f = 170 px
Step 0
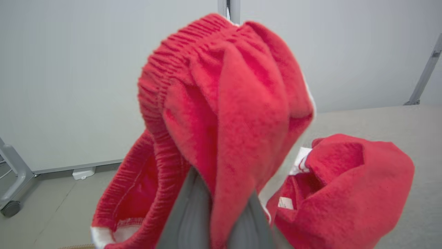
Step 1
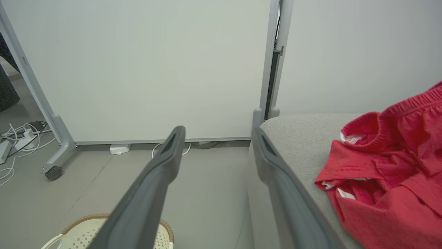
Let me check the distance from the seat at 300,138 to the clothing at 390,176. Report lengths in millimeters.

191 mm.

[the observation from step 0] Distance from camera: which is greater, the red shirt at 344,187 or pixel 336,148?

Pixel 336,148.

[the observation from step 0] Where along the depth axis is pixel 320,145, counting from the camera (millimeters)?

243 mm.

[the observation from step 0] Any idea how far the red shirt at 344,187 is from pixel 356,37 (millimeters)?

815 mm.

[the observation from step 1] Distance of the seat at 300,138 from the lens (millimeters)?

383 mm.

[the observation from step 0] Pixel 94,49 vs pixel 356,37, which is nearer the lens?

Pixel 94,49.

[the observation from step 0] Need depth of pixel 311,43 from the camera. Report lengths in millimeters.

683 mm.

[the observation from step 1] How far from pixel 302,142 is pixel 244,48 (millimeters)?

431 mm.

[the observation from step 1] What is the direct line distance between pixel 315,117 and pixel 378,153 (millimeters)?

262 mm.

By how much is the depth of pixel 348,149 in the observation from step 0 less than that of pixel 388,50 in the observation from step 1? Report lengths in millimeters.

426 mm.

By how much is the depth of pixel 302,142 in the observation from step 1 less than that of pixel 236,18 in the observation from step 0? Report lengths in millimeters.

226 mm.

